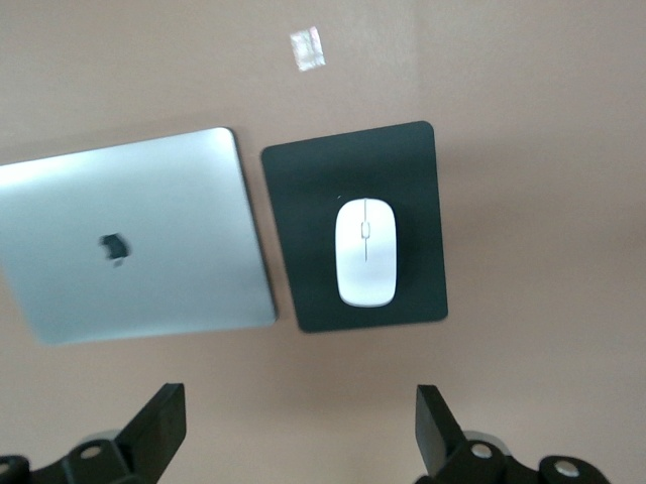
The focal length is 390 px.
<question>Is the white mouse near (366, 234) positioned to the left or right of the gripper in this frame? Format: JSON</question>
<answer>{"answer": "right"}</answer>
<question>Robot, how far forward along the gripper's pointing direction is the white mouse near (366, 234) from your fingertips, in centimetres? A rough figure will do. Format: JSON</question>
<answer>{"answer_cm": 21}</answer>
